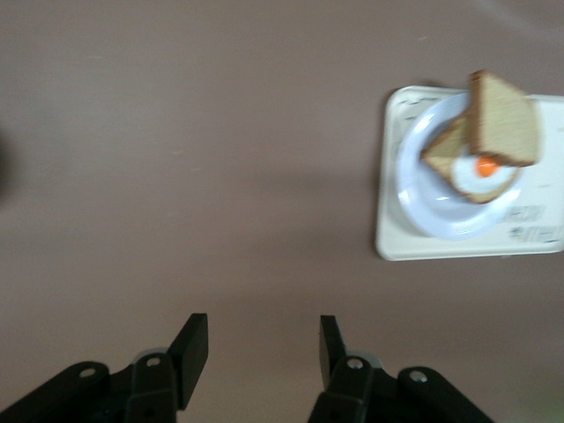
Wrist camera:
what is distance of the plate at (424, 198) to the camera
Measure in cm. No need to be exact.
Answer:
55 centimetres
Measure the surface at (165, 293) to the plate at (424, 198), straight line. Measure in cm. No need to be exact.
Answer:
42 centimetres
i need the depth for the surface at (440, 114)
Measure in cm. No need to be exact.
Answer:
51 centimetres
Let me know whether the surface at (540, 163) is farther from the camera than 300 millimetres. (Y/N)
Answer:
Y
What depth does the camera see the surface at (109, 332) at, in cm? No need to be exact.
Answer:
49 centimetres
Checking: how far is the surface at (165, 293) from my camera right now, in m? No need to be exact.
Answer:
0.49 metres
